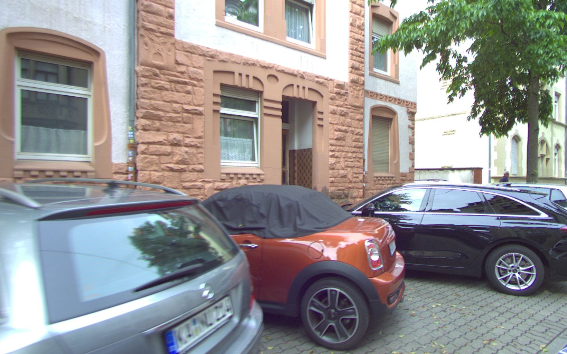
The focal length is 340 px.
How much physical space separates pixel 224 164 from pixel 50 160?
3473 mm

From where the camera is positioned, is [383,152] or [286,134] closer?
[286,134]

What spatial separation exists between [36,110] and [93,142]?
5196 mm

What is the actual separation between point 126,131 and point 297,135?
519 centimetres

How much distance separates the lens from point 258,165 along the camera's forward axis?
9020 millimetres

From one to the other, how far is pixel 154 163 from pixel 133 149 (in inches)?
19.6

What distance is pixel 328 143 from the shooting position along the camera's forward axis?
1016cm

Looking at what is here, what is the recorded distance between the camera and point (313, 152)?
33.1ft

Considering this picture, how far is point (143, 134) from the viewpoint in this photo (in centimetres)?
713

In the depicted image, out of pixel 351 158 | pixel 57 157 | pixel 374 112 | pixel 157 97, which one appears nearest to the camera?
pixel 57 157

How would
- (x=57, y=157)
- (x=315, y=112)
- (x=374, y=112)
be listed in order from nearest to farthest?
(x=57, y=157), (x=315, y=112), (x=374, y=112)

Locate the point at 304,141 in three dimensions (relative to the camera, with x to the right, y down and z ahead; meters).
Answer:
(0.64, -1.07, 10.57)

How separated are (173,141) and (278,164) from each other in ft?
9.13

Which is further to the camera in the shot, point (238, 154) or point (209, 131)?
point (238, 154)

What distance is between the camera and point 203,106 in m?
7.92

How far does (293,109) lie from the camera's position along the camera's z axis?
35.7 ft

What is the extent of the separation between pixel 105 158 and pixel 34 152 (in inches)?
45.2

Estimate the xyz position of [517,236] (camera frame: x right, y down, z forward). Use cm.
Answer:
(312, 76, 446)

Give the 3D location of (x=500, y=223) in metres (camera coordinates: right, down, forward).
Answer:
(2.92, 0.60, 4.51)

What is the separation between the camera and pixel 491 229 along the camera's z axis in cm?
450

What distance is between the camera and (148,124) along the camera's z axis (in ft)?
23.6

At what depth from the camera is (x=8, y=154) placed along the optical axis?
6.07 meters

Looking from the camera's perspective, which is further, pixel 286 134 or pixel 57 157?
pixel 286 134
